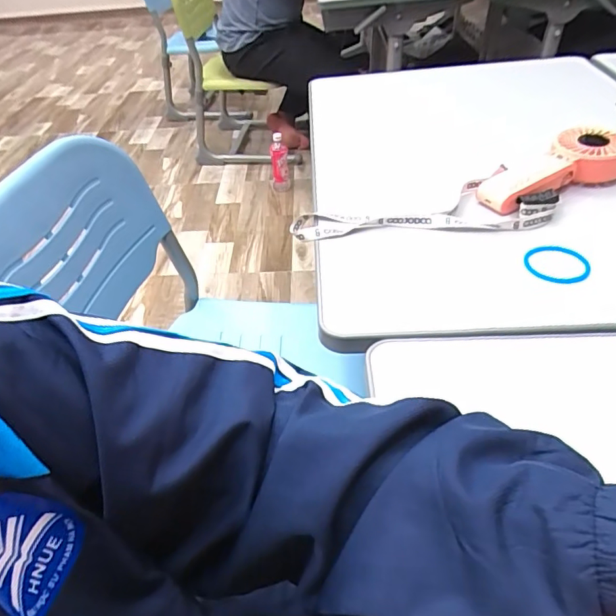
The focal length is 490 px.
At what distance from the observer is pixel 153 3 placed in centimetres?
217.7

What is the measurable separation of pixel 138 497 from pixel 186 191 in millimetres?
1756

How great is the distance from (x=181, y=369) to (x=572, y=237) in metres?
0.43

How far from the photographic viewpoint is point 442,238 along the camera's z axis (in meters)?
0.54

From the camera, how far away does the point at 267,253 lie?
154.8 cm

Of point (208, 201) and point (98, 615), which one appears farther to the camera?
point (208, 201)

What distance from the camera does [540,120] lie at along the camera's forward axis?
3.418 feet

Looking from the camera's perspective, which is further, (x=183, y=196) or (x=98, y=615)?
(x=183, y=196)

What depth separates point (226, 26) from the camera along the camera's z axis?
1.78 metres

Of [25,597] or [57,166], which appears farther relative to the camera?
[57,166]

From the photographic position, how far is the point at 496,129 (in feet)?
3.52

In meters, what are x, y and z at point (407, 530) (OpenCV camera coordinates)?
(0.051, 0.115, 0.258)

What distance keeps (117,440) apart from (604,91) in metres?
1.08

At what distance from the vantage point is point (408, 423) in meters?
0.28

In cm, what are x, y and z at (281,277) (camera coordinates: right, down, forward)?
(-8.1, -9.2, 147.3)

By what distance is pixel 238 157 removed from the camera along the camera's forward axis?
200.4 centimetres

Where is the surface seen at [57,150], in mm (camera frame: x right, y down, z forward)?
(-326, -205, 617)

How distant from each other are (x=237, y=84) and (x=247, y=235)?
1.985 feet

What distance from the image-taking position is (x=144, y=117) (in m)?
2.59

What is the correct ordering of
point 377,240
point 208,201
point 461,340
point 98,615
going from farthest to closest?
point 208,201 > point 377,240 > point 461,340 > point 98,615

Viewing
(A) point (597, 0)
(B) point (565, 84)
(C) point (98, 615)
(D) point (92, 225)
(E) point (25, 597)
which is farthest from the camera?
(A) point (597, 0)

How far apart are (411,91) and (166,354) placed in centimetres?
86.5

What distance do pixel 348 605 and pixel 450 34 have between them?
2.69 m
